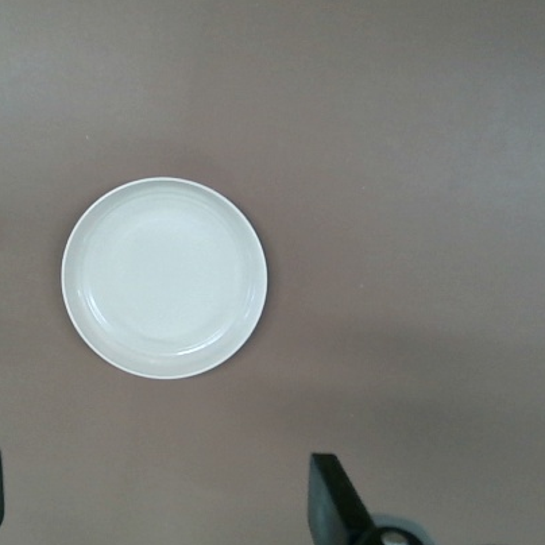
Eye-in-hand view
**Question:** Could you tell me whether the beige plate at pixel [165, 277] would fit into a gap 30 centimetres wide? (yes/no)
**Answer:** Yes

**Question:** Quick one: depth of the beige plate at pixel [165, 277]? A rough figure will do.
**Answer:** 21 inches

